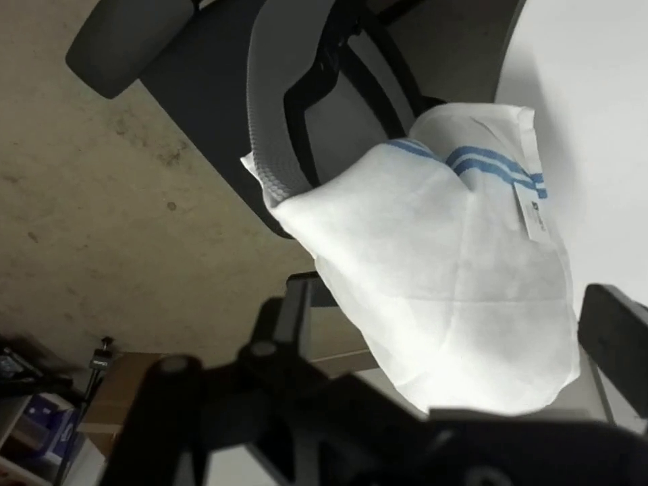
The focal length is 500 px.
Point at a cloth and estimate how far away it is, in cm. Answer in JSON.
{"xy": [414, 228], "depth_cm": 32.4}
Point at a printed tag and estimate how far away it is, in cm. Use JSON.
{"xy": [528, 196], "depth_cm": 37.8}
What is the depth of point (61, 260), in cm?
204.3
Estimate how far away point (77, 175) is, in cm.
173.1
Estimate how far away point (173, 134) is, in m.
1.578
